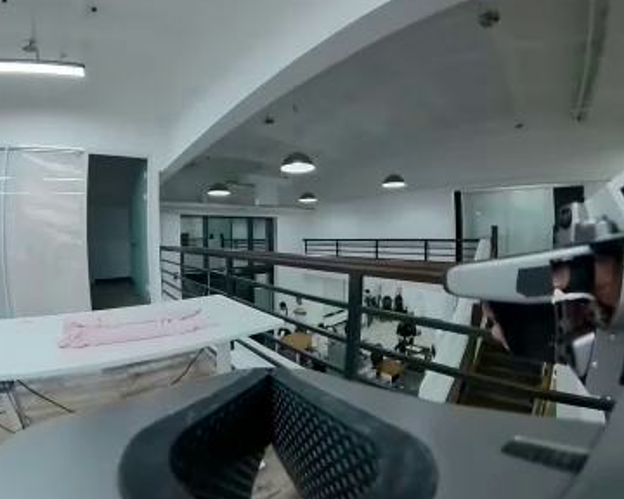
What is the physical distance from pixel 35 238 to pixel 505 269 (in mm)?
3428

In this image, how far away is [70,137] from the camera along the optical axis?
1.917 metres

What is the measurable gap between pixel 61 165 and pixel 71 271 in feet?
3.940

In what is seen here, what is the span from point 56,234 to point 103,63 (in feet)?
6.774

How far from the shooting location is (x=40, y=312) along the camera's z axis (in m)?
1.904

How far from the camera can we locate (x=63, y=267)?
2071 mm

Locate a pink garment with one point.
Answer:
(134, 324)

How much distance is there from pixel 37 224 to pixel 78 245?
520 millimetres

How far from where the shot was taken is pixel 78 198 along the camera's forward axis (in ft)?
6.928

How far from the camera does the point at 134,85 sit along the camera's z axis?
2.312 m

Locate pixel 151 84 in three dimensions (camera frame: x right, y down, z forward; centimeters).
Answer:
(-188.3, -205.8, 245.5)

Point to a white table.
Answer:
[25, 361]

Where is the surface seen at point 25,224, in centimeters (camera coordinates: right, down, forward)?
(-293.3, -25.2, 170.4)

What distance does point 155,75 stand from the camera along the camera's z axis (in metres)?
2.452

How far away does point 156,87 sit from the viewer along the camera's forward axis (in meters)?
2.512

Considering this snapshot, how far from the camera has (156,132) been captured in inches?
104.24
